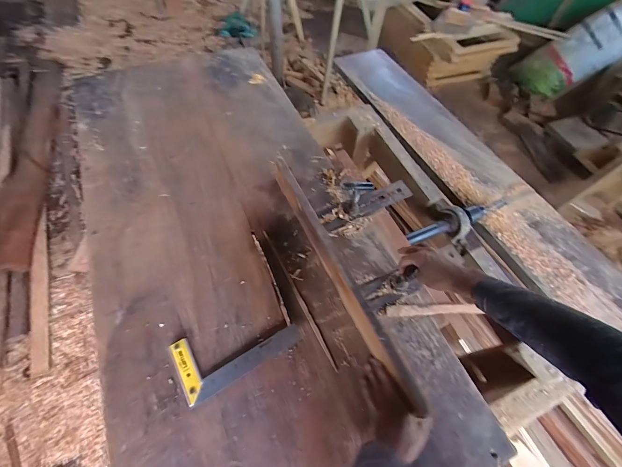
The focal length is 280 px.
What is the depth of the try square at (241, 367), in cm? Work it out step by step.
Edge pixels: (184, 393), (297, 325)
True span: about 28.8 cm
Span in pixels = sqrt((297 - 184)^2 + (393 - 325)^2) = 132 px
Depth = focal length * true span / span in pixels = 280 * 28.8 / 132 = 61.1 cm
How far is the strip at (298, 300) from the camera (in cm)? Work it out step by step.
Edge pixels: (257, 233), (336, 371)
True span: about 38.4 cm
Span in pixels = sqrt((336 - 257)^2 + (371 - 233)^2) = 159 px
Depth = focal length * true span / span in pixels = 280 * 38.4 / 159 = 67.6 cm
